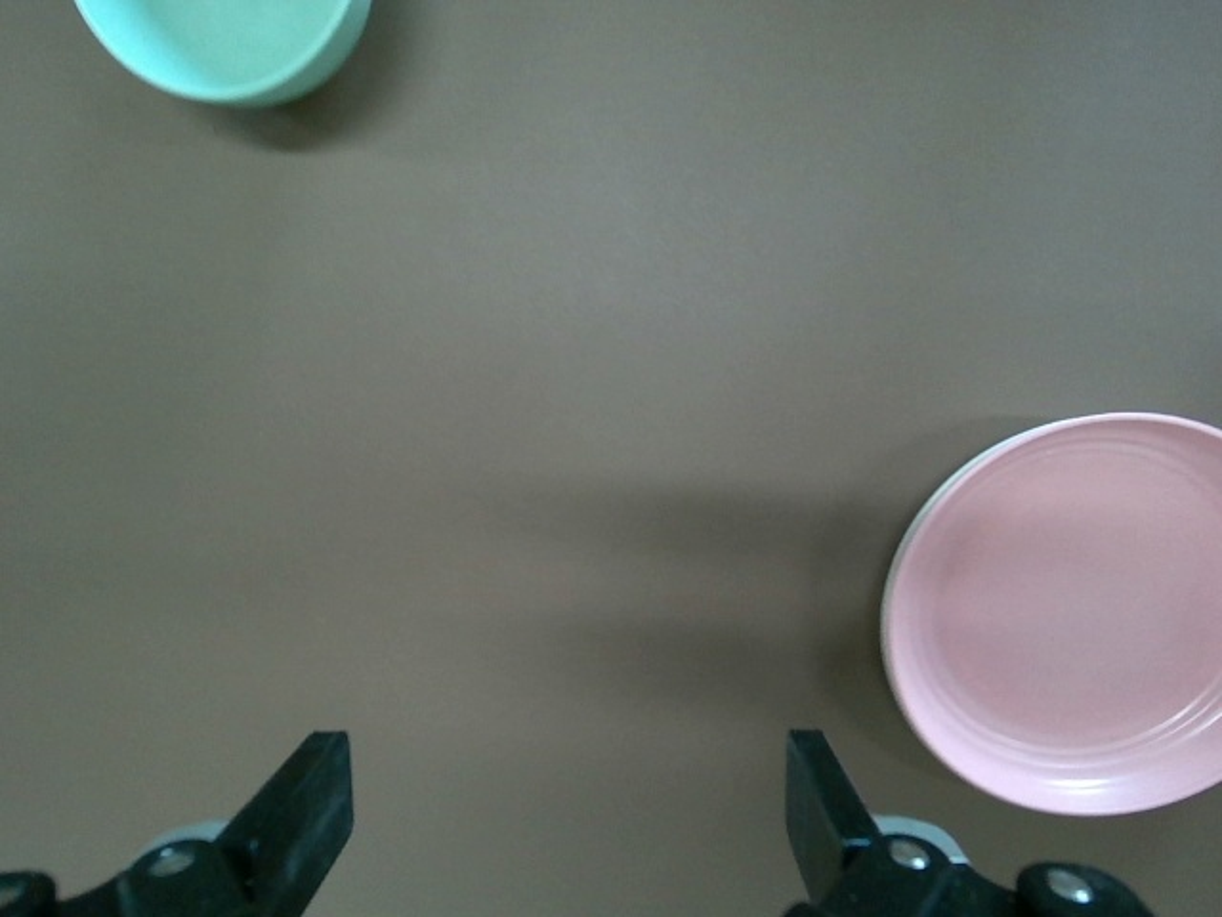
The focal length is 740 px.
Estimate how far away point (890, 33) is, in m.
0.34
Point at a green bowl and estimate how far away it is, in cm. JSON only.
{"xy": [231, 41], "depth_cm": 35.6}
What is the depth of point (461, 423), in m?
0.39
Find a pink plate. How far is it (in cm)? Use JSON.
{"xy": [1066, 612], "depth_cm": 36.4}
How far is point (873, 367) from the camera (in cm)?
36.3
